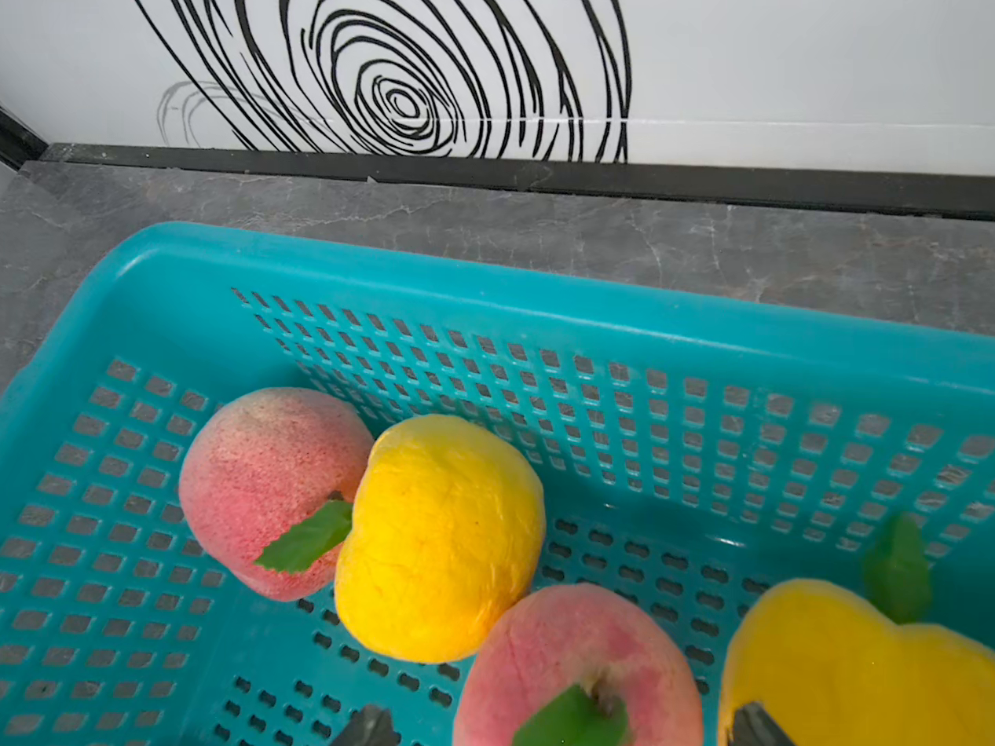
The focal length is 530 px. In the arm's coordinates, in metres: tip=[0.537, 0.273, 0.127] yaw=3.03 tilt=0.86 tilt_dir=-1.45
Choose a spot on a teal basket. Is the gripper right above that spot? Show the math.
Teal basket: at (71, 695)
Where the gripper would land: (629, 654)
Gap right in the image ≈ -0.213 m
Gap up in the image ≈ -0.021 m
Image right, in the arm's axes = (cos(yaw), sin(yaw)) = (cos(3.03), sin(3.03)) = (-0.994, 0.111)
Image up, in the arm's axes = (-sin(yaw), cos(yaw)) = (-0.111, -0.994)
Move = gap right × image right + gap up × image up = -0.213 × (-0.994, 0.111) + (-0.021) × (-0.111, -0.994) = (0.214, -0.003) m
Target = tip + move = (0.537, 0.273) + (0.214, -0.003) = (0.751, 0.270) m
Distance to move = √(0.214² + (-0.003)²) = 0.214 m
Lined up (within 0.02 m)? 0.214 ≥ 0.02, so no
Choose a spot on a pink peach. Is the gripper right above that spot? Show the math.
Pink peach: at (280, 449)
Where the gripper would land: (629, 654)
Gap right in the image ≈ -0.124 m
Gap up in the image ≈ 0.059 m
Image right, in the arm's axes = (cos(yaw), sin(yaw)) = (cos(3.03), sin(3.03)) = (-0.994, 0.111)
Image up, in the arm's axes = (-sin(yaw), cos(yaw)) = (-0.111, -0.994)
Move = gap right × image right + gap up × image up = -0.124 × (-0.994, 0.111) + 0.059 × (-0.111, -0.994) = (0.117, -0.072) m
Target = tip + move = (0.537, 0.273) + (0.117, -0.072) = (0.654, 0.201) m
Distance to move = √(0.117² + (-0.072)²) = 0.137 m
Lined up (within 0.02 m)? 0.137 ≥ 0.02, so no
